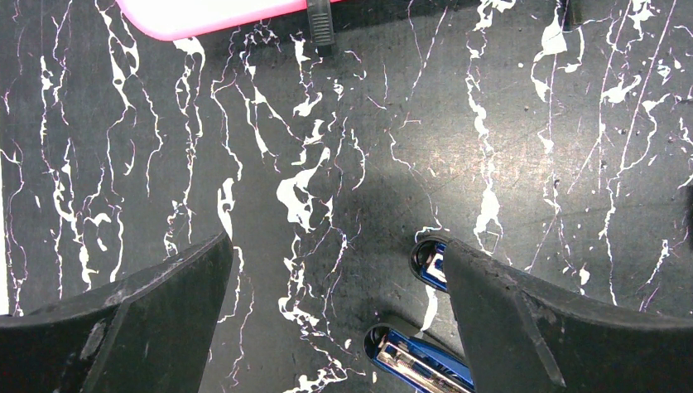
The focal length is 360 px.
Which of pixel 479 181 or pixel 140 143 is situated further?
pixel 140 143

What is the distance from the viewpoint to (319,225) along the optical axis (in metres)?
0.24

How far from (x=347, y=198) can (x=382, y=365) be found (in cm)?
10.5

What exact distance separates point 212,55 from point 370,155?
0.444 feet

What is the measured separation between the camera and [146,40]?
0.865 ft

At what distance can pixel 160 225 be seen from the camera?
0.27m

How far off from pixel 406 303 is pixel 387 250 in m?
0.04

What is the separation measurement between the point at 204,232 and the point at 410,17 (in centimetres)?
20.4

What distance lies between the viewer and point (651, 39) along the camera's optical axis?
0.21m

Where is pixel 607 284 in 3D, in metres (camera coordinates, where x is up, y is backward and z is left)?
(-0.053, -0.214, -0.156)

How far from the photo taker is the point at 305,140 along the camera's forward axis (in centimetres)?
24.5

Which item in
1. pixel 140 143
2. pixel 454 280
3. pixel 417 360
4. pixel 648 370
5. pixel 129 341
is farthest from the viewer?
pixel 140 143

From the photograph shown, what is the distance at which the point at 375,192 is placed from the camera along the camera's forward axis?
0.778ft

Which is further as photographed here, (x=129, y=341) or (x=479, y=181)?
(x=479, y=181)

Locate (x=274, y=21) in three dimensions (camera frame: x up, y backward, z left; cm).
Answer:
(12.0, -24.6, 5.0)

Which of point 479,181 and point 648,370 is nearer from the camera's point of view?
point 648,370

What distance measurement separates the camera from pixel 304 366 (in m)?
0.25

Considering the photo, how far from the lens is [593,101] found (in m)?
0.21

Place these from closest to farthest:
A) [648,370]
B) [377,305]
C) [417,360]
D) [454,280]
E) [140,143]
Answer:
[648,370], [454,280], [417,360], [377,305], [140,143]

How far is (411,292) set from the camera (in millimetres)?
235

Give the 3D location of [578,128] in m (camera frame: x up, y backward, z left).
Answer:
(0.040, -0.215, -0.139)

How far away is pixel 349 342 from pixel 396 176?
0.12 metres

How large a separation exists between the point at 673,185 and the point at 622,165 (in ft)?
0.10
